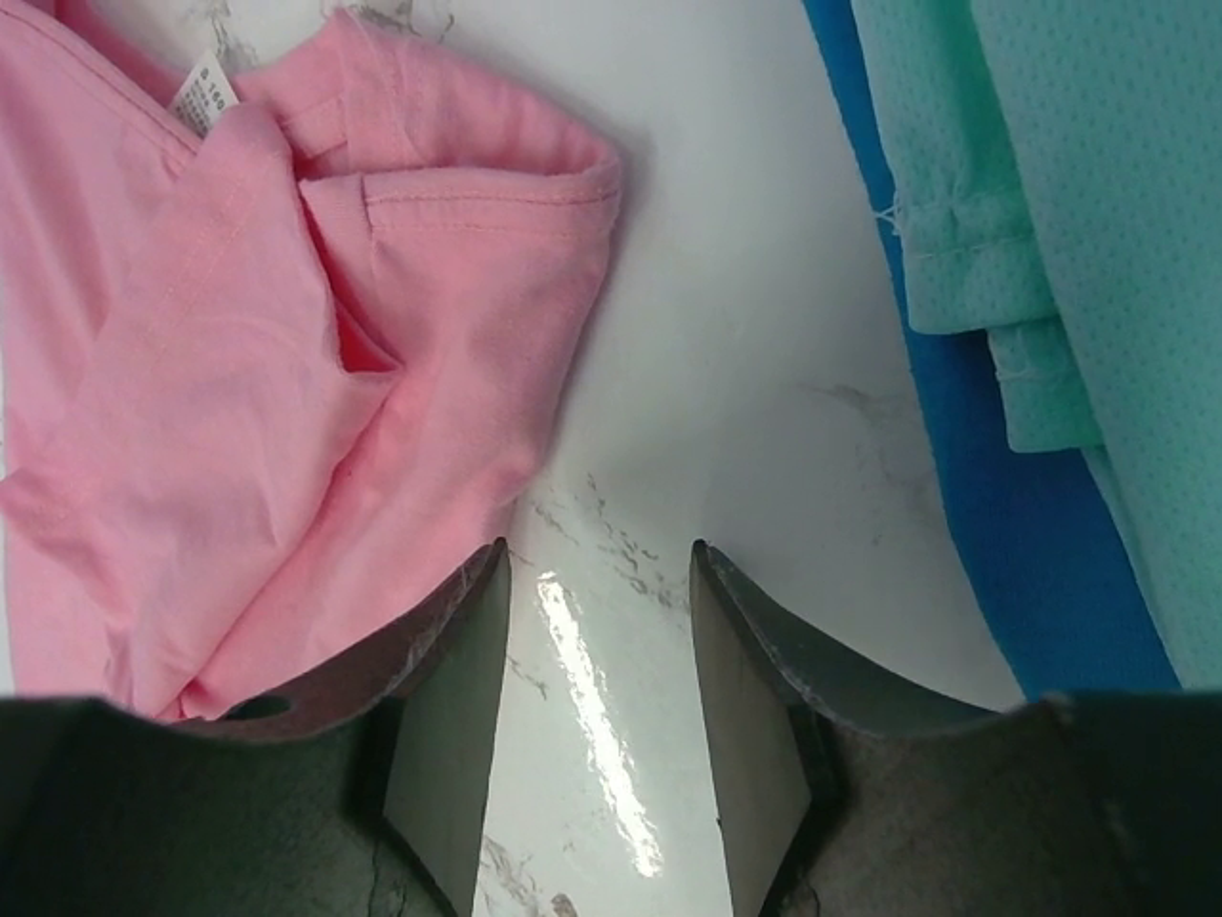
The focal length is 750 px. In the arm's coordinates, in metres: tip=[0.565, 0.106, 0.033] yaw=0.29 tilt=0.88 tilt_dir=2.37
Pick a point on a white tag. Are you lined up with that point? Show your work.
White tag: at (205, 94)
Going straight down, the gripper lands at: (634, 549)
Offset right in the picture ≈ -0.130 m
Offset up in the picture ≈ 0.116 m
Picture right, in the arm's axes = (cos(yaw), sin(yaw)) = (cos(0.29), sin(0.29)) = (0.958, 0.286)
Picture up, in the arm's axes = (-sin(yaw), cos(yaw)) = (-0.286, 0.958)
Move = offset right · picture right + offset up · picture up = -0.130 · (0.958, 0.286) + 0.116 · (-0.286, 0.958) = (-0.158, 0.074) m
Goal = tip + move = (0.565, 0.106) + (-0.158, 0.074) = (0.407, 0.180) m
Distance to move = √((-0.158)² + 0.074²) = 0.174 m
Lined up (within 0.02 m)? 0.174 ≥ 0.02, so no
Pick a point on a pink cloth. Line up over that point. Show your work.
Pink cloth: at (294, 325)
Going straight down, the gripper lands at: (634, 549)
Offset right in the picture ≈ -0.081 m
Offset up in the picture ≈ 0.050 m
Picture right, in the arm's axes = (cos(yaw), sin(yaw)) = (cos(0.29), sin(0.29)) = (0.958, 0.286)
Picture up, in the arm's axes = (-sin(yaw), cos(yaw)) = (-0.286, 0.958)
Move = offset right · picture right + offset up · picture up = -0.081 · (0.958, 0.286) + 0.050 · (-0.286, 0.958) = (-0.092, 0.025) m
Goal = tip + move = (0.565, 0.106) + (-0.092, 0.025) = (0.473, 0.131) m
Distance to move = √((-0.092)² + 0.025²) = 0.095 m
Lined up to begin with (within 0.02 m)? 0.095 ≥ 0.02, so no
